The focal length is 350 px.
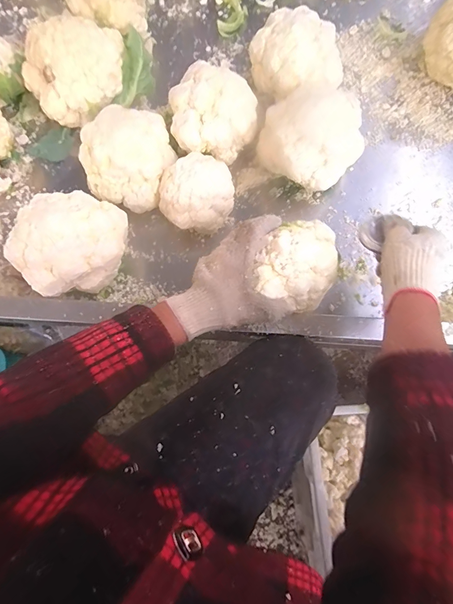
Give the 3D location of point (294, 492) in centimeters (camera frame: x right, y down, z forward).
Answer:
(16.0, 45.2, 83.3)

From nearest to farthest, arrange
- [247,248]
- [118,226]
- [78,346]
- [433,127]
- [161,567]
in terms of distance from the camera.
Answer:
[161,567]
[78,346]
[247,248]
[118,226]
[433,127]

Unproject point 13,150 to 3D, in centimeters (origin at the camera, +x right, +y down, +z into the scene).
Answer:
(-38.2, -27.2, 63.1)

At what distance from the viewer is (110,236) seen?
1.639ft

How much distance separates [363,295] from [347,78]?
18.01 inches

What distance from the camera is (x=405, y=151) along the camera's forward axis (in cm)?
66.9

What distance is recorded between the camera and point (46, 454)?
32.5 centimetres

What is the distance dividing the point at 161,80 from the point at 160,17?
17.1cm

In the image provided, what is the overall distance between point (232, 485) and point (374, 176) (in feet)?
1.88

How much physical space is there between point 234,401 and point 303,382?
8.8cm

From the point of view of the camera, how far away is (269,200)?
0.63 metres

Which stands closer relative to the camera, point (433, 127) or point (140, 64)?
point (140, 64)

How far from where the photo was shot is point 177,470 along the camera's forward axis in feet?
1.34

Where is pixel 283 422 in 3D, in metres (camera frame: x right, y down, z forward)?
(0.069, 0.146, 0.428)

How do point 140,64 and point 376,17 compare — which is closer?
point 140,64

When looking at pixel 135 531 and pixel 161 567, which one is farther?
pixel 135 531

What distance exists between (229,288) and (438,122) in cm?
58.9

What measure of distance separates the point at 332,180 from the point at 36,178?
1.734ft

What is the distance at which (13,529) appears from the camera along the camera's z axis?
0.703 ft

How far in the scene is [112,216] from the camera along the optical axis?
1.699 ft

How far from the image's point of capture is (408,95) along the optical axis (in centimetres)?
69.6

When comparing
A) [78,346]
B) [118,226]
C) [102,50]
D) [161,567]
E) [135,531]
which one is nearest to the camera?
[161,567]

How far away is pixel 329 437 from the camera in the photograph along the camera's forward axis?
712 millimetres
